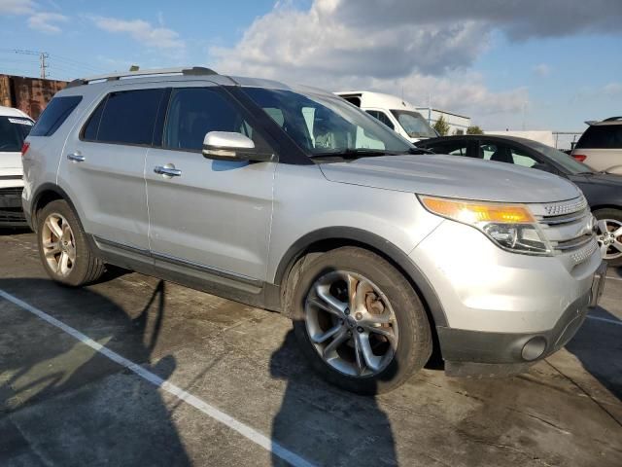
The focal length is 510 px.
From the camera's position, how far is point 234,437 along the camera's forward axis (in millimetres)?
2471

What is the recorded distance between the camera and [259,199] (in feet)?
10.2

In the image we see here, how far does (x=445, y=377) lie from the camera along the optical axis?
10.4 feet

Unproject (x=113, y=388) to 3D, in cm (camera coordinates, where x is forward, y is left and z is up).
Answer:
(287, 112, -88)

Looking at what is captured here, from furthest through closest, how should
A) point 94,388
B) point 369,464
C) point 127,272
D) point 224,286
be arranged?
point 127,272 > point 224,286 > point 94,388 > point 369,464

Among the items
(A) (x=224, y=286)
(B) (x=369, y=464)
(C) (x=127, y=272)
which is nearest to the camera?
(B) (x=369, y=464)

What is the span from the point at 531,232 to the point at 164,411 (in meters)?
2.08

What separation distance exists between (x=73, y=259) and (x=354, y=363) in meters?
2.90

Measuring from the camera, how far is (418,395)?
2926mm

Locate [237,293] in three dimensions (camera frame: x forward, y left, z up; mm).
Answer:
(3344, 484, -394)

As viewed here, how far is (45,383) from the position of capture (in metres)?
2.90

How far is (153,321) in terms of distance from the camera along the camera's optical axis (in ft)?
12.7

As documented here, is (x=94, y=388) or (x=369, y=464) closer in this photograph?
(x=369, y=464)

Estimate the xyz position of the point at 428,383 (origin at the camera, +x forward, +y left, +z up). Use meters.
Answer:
(3.08, -0.71, -0.91)

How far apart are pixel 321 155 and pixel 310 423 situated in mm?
1545

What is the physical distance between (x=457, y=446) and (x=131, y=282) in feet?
11.3

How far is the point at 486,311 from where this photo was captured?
2438mm

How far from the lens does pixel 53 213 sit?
460 cm

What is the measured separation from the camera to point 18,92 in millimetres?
16859

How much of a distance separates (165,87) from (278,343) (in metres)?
2.10

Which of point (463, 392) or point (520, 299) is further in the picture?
point (463, 392)

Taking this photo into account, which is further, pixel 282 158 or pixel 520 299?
pixel 282 158

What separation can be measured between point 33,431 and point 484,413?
230cm
